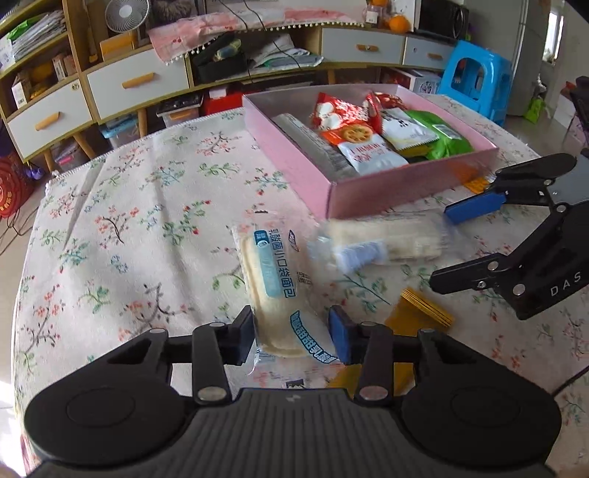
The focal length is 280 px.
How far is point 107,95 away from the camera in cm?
68.4

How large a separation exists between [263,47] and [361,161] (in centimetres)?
99.5

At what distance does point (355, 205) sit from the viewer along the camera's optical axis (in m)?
0.20

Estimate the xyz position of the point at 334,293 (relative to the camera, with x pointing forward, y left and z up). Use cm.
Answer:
(17.4, -2.7, -2.8)

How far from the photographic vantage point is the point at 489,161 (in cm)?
24.8

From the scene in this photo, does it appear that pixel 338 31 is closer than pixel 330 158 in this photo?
No

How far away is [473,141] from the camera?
0.891 feet

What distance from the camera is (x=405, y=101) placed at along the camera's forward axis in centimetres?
34.9

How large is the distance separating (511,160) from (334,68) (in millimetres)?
955

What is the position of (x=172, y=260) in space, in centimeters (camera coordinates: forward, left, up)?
(18.9, 8.8, -0.8)

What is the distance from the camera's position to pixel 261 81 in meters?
0.93

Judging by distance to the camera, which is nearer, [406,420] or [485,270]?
[406,420]

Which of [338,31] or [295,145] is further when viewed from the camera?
[338,31]

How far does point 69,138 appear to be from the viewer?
2.467 ft

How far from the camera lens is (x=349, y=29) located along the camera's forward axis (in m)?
0.85

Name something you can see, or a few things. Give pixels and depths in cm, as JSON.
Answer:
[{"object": "white-and-blue bread pack", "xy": [270, 283], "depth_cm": 14.3}, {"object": "pink box", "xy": [368, 198], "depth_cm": 19.7}, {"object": "floral-clothed bench", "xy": [129, 228], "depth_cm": 21.1}]

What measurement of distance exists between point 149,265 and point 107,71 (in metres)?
0.92

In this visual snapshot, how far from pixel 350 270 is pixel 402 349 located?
0.315 ft
